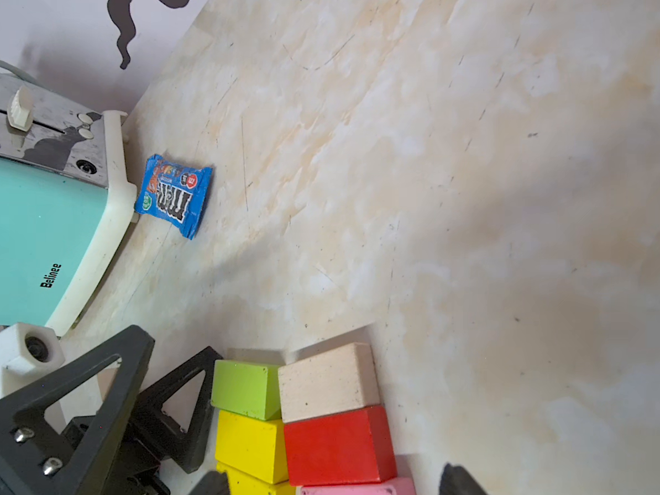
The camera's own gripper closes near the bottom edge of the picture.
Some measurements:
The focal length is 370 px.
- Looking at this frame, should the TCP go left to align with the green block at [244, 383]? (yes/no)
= Yes
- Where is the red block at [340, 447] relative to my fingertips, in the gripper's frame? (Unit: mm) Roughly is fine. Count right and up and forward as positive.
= +3, -66, +68
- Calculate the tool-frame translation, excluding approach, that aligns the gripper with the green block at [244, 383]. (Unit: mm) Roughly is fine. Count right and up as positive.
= -59, -78
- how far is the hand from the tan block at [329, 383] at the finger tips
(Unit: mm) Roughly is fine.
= 103
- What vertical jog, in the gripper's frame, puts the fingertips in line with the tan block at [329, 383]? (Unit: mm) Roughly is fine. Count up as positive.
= -48
